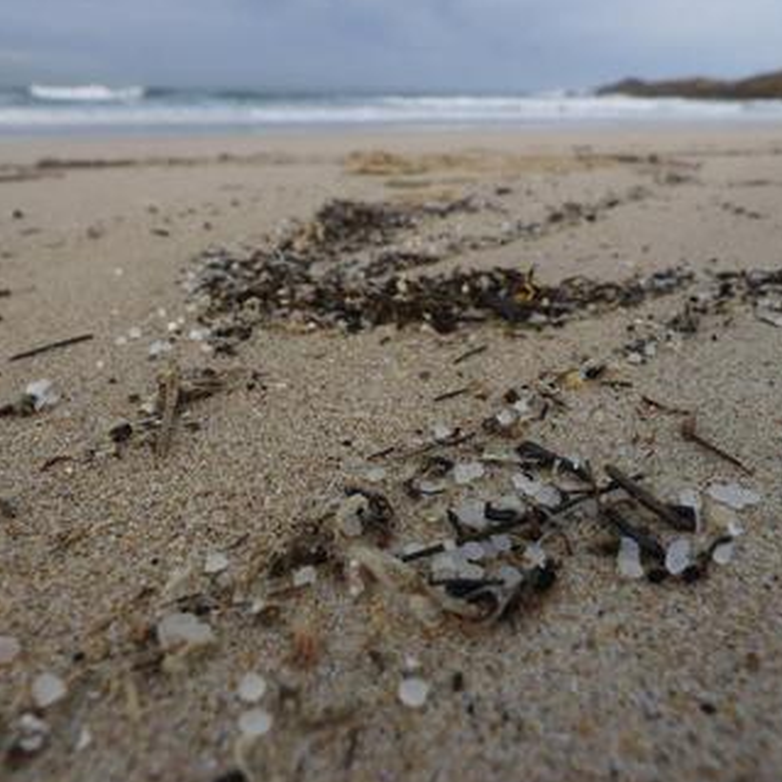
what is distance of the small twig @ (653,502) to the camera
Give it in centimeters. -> 16 cm
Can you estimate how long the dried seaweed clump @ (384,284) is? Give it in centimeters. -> 17 cm
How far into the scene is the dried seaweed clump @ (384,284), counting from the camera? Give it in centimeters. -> 28 cm
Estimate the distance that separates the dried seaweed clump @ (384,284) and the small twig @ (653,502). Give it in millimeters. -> 148 mm
